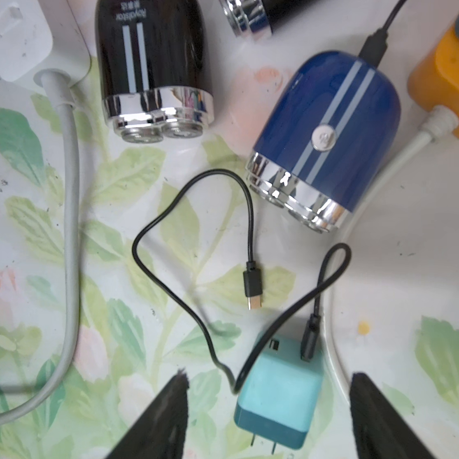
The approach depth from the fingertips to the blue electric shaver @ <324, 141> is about 2.3 inches.
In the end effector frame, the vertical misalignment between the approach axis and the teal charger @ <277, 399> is 2.0 inches down.
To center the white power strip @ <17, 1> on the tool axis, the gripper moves 5.2 inches left and 4.8 inches up.
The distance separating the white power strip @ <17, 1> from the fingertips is 8.4 inches.
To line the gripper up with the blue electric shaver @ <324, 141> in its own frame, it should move 0.9 inches right and 2.6 inches up.
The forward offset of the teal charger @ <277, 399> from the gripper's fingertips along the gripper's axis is 1.2 inches.
